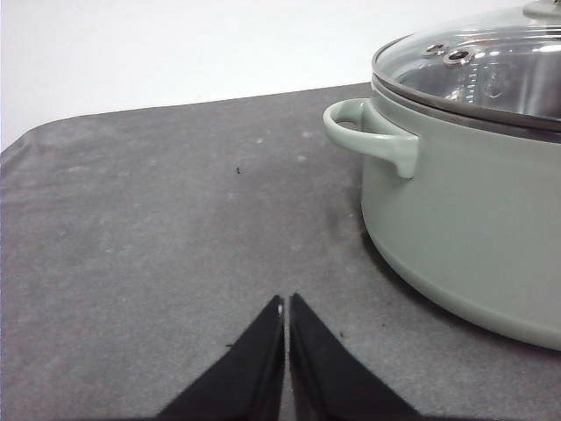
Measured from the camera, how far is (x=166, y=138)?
0.588 meters

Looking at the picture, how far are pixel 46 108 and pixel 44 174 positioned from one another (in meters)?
0.256

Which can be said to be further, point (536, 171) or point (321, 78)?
point (321, 78)

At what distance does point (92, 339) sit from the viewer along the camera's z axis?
0.275 meters

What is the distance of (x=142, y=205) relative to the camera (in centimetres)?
42.5

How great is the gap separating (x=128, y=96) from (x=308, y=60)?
0.322 metres

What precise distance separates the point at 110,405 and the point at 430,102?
24.5 centimetres

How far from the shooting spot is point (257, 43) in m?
0.679

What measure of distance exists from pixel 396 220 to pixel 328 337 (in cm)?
16.1

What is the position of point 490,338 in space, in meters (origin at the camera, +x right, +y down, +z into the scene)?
(0.123, 0.080, 0.248)

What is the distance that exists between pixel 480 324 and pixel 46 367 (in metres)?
0.273

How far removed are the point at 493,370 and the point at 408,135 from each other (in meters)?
0.143

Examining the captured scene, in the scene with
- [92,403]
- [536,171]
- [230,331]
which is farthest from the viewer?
[230,331]

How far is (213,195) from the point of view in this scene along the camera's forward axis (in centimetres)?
43.1

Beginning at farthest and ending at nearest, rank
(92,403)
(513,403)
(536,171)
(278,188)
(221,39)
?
(221,39)
(278,188)
(92,403)
(513,403)
(536,171)

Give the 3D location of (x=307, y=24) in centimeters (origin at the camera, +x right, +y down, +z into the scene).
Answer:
(2.6, -31.1, 67.0)

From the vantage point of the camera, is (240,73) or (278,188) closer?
(278,188)

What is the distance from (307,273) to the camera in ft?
1.026

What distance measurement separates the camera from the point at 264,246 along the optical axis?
346mm

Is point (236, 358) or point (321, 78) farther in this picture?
point (321, 78)

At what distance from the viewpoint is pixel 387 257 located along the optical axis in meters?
0.276

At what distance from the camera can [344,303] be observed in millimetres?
283

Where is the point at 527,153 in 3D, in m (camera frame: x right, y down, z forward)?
(0.101, -0.024, 0.172)
